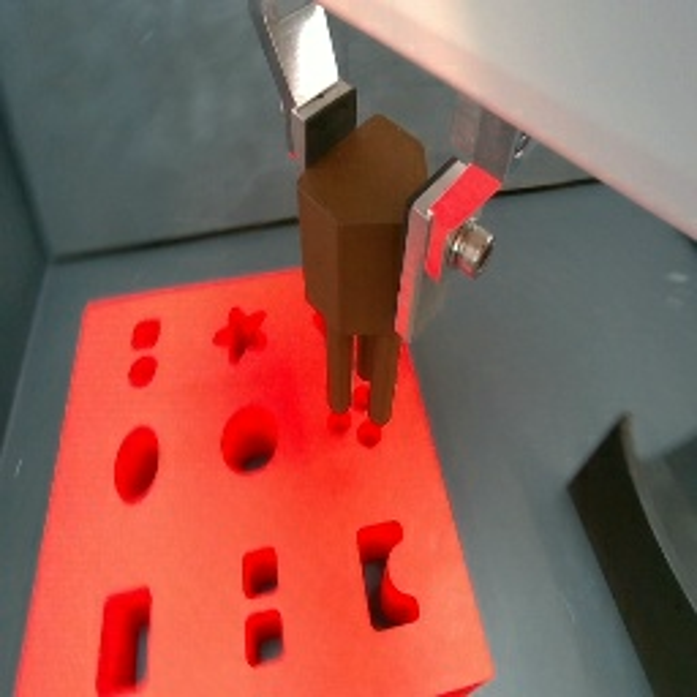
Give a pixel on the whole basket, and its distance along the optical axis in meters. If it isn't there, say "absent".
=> absent
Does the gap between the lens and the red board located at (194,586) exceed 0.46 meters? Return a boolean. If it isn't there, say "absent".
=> false
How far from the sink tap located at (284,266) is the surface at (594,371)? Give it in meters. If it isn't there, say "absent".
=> absent
